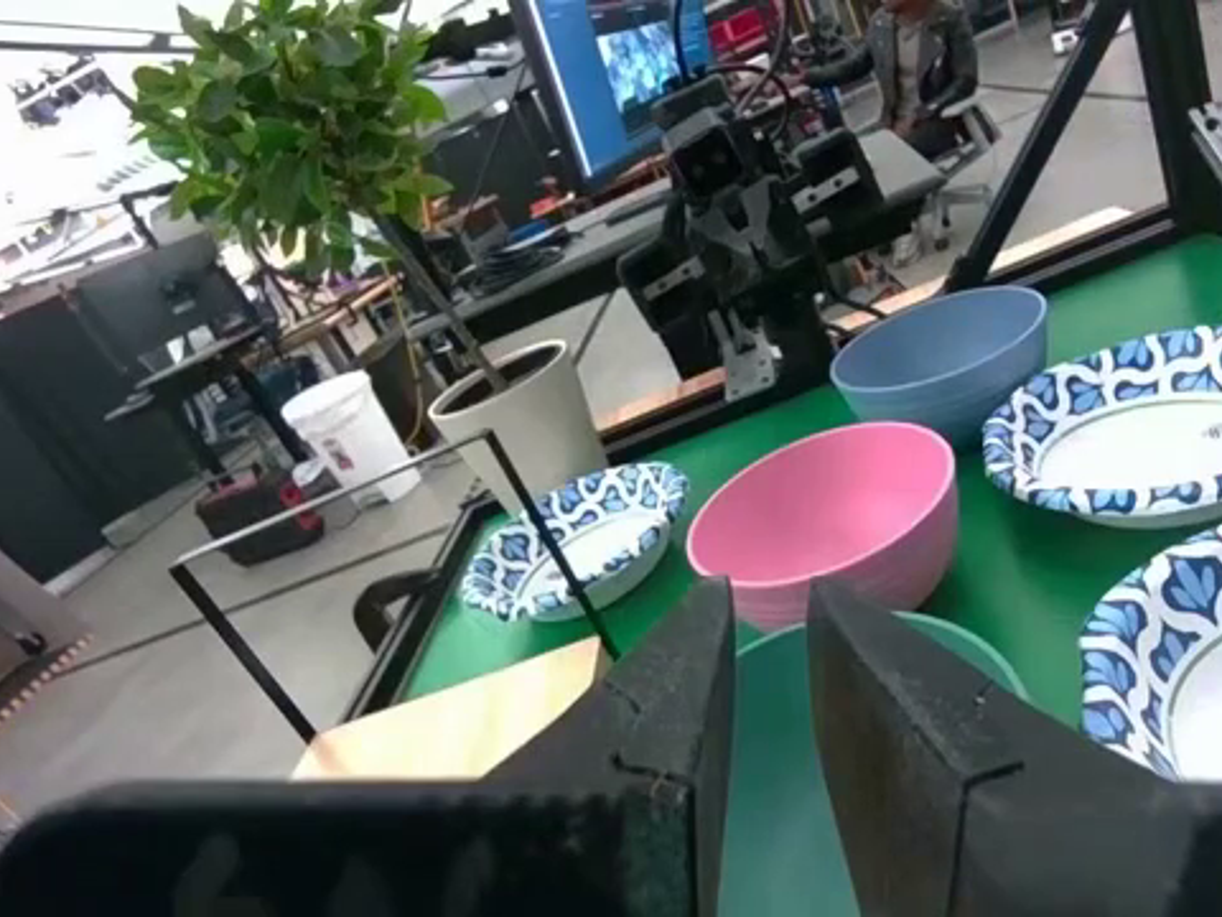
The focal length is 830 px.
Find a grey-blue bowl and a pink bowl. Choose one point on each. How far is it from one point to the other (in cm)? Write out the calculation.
Grey-blue bowl: pixel (910, 390), depth ≈ 52.3 cm
Pink bowl: pixel (836, 510), depth ≈ 50.3 cm
Gap across the image ≈ 9.0 cm
Depth gap = 52.3 - 50.3 = 2.0 cm
Straight-line distance = √(gap across the image² + depth gap²) = √(9.0² + 2.0²) = 9.2 cm
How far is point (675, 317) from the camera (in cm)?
60.5
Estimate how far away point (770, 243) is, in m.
0.554
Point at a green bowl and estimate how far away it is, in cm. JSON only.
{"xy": [785, 877], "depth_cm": 33.8}
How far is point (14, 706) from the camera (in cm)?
379.6
